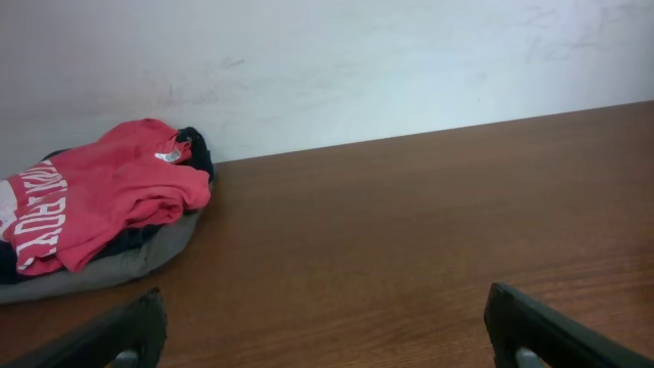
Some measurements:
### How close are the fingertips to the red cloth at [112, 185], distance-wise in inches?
approximately 15.8 in

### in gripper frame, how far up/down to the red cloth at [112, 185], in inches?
down 4.1 in

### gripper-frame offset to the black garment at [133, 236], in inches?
left 8.2 in, then down 5.2 in, then forward 8.7 in

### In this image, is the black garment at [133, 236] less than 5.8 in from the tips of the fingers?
no

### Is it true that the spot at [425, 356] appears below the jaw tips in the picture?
yes

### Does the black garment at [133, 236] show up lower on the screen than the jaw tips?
no

